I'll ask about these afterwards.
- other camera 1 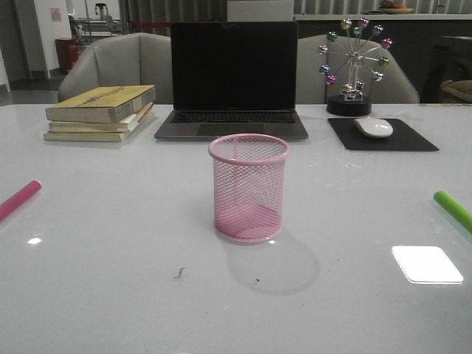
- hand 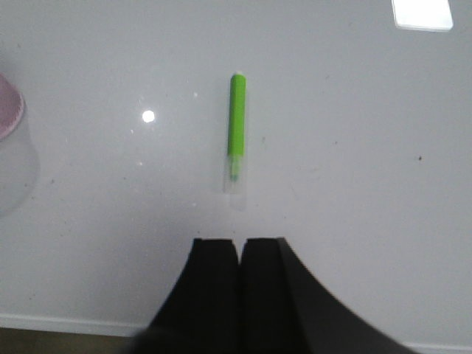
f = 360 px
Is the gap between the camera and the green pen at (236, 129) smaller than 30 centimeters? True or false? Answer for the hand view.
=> False
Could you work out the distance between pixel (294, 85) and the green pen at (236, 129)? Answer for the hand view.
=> 8.4 centimeters
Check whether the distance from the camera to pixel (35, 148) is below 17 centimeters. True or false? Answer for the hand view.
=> False
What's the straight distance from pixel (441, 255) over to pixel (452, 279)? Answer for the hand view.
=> 2.0 centimeters
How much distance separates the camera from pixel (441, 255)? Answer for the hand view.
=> 31.9 centimeters
